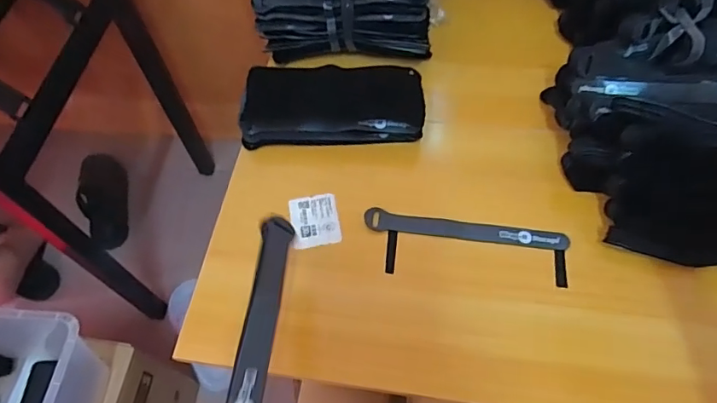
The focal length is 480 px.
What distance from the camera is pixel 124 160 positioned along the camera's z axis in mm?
1184

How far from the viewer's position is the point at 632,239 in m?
0.465

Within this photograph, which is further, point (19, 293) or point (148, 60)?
point (19, 293)

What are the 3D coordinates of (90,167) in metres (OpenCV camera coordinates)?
(-0.631, -0.081, 1.116)

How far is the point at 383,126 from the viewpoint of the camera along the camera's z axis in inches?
20.71

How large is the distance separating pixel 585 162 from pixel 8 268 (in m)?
1.006

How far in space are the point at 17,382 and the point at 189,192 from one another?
0.581m

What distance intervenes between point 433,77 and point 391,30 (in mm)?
83

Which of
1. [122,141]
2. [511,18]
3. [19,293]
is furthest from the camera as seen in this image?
[122,141]

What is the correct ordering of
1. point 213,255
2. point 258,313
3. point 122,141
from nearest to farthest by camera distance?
point 258,313 < point 213,255 < point 122,141

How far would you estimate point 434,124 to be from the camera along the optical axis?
0.593 m

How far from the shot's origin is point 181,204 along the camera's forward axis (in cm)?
114.4

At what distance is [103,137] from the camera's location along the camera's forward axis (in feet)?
3.735

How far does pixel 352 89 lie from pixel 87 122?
0.848m

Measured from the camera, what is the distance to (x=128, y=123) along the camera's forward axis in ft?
3.870

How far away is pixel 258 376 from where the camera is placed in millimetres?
300

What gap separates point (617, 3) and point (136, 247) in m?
0.984

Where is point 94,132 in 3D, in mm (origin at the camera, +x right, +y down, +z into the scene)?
(-624, -163, 1118)

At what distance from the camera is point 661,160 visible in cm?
44.7

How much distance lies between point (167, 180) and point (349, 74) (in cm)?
78.0

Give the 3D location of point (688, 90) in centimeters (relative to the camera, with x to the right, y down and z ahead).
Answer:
(35.2, -11.9, 52.2)

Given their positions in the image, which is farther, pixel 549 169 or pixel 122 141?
pixel 122 141

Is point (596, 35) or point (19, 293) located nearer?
point (596, 35)
